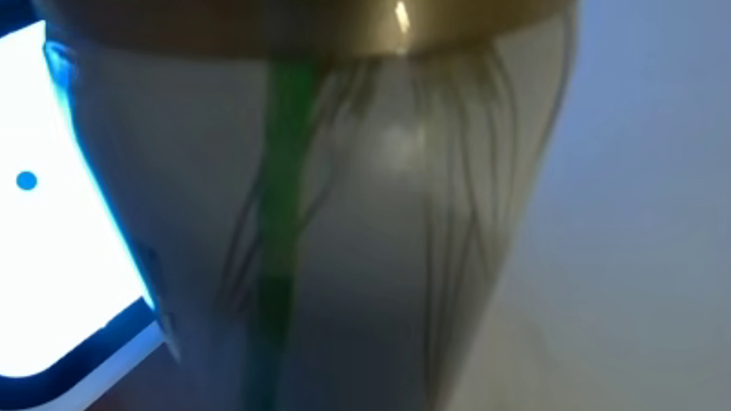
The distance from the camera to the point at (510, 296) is 21.1 cm.
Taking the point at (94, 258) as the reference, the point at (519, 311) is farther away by 8.3 cm.
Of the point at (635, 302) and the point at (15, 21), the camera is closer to the point at (15, 21).
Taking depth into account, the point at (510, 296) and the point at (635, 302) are 3.9 cm apart.
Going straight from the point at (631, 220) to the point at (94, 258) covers 14.8 cm.
